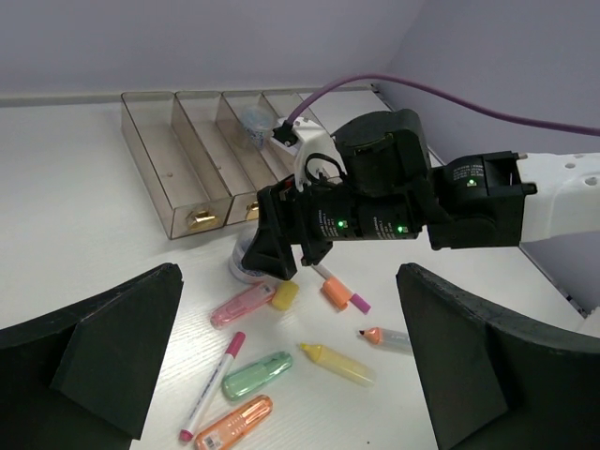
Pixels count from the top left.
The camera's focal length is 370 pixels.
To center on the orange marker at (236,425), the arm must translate left.
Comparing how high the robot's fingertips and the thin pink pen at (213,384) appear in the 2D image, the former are higher.
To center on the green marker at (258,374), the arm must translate left.
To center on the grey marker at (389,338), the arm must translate right.
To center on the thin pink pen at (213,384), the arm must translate left.
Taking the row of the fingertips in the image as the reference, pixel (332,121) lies above it.
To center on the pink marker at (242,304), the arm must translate left.
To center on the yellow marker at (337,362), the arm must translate right.
